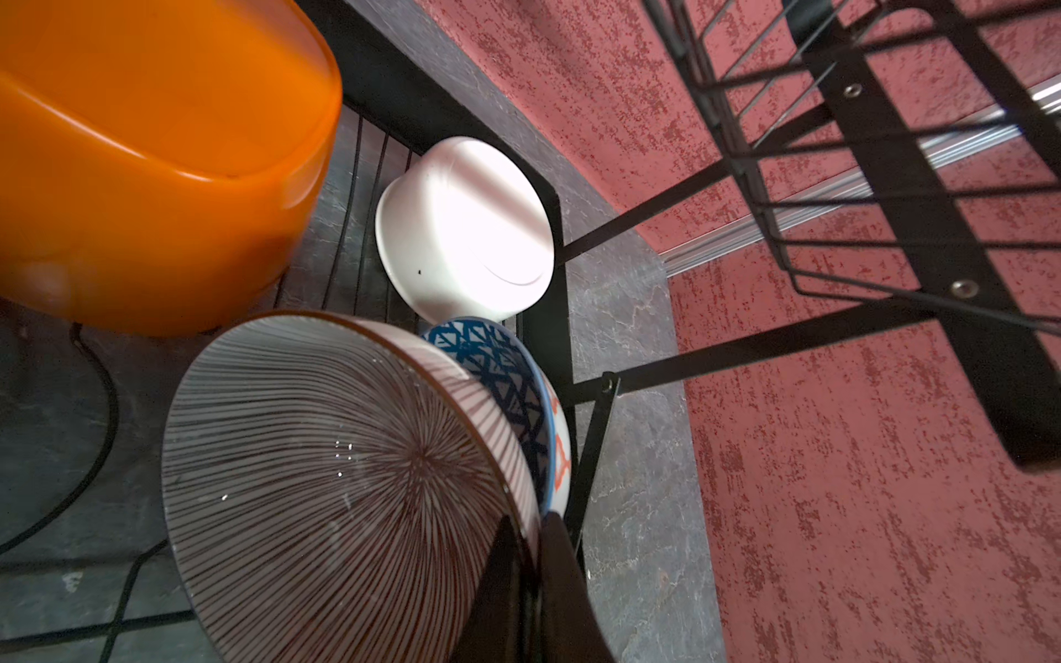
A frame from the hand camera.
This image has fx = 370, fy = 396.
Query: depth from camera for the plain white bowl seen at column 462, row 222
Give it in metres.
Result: around 0.192 metres
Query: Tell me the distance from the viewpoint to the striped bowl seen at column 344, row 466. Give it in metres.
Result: around 0.136 metres
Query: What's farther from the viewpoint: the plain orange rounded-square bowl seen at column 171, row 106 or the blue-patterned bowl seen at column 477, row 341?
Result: the blue-patterned bowl
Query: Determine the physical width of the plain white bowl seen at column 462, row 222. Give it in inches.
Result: around 4.2 inches
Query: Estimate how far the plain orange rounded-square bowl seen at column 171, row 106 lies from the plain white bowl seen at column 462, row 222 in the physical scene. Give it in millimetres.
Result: around 116 millimetres
